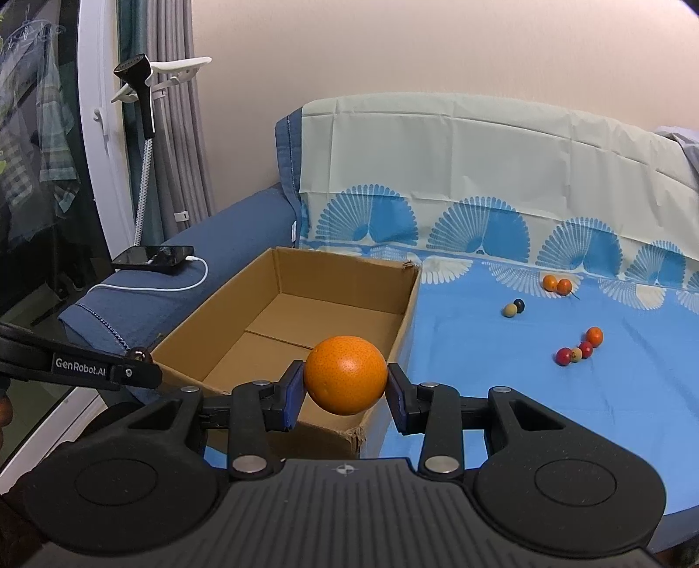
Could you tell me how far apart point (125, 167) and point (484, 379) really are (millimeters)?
~1251 mm

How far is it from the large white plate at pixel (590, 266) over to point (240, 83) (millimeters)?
I can't answer that: there isn't a large white plate in the photo.

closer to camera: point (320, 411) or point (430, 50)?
point (320, 411)

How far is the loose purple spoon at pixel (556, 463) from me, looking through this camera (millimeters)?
I can't see the loose purple spoon here.

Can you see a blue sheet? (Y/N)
Y

